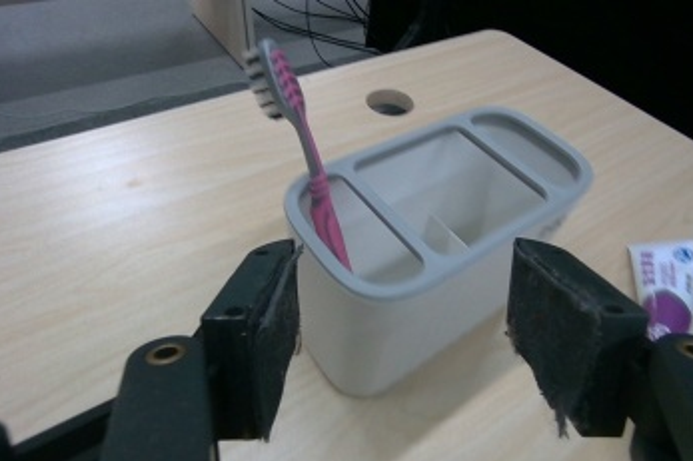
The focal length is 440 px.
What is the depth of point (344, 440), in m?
0.23
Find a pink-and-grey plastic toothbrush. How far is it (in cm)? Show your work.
Location: (276, 86)
Edge pixels: (258, 47), (342, 236)
Size in pixels = √((342 − 258)² + (236 − 47)²) = 207 px
Actual size ≈ 8.6 cm
Depth = focal length × actual size / size in pixels = 440 × 8.6 / 207 = 18.3 cm
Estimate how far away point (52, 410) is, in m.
0.22
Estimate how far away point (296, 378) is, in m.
0.25
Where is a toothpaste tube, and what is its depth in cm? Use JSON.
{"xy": [664, 262], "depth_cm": 31.0}
